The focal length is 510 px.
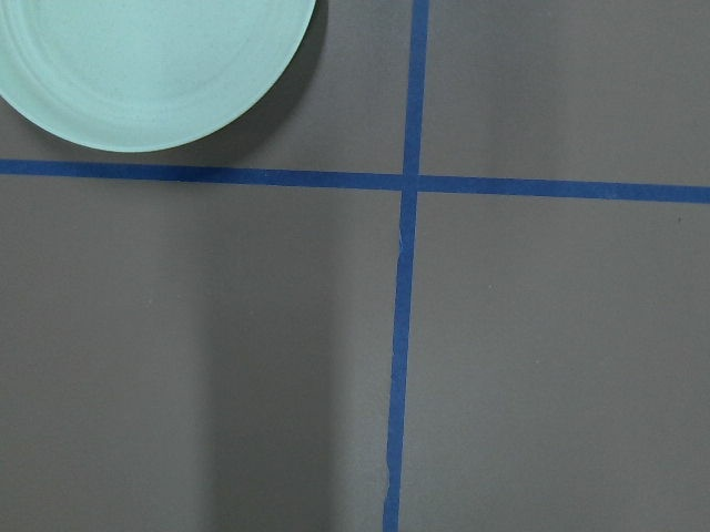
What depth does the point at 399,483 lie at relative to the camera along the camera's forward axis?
1.104 feet

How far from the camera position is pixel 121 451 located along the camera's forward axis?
0.350 metres

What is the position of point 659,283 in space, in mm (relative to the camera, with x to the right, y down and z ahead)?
(188, 12, 315)

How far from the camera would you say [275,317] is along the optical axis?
0.335 metres

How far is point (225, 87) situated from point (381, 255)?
14.2 cm

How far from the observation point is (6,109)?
340mm

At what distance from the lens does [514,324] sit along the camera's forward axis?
324 mm

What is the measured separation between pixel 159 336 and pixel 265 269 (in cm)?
8.6

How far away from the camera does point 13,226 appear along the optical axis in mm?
345

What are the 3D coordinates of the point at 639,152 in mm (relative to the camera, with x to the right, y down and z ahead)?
(173, -68, 311)

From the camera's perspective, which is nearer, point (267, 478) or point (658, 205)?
point (658, 205)

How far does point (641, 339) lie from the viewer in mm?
318

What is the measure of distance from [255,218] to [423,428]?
0.572 ft

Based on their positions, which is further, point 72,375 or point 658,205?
point 72,375

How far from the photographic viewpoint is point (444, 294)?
1.069ft

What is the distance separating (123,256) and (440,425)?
23.7 cm

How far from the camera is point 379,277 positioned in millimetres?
328

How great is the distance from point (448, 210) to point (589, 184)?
8.7 centimetres

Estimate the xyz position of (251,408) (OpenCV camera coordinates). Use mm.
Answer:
(-69, 96, 340)

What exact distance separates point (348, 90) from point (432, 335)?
0.538 feet

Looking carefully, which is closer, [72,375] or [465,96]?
[465,96]
